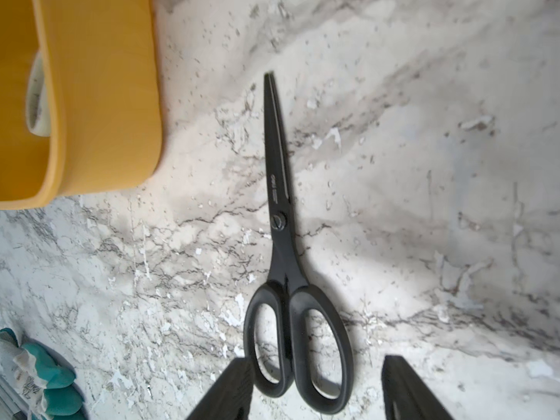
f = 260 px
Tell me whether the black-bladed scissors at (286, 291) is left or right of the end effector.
left
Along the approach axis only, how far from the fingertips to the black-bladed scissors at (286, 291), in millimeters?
58
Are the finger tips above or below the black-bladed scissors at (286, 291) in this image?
below
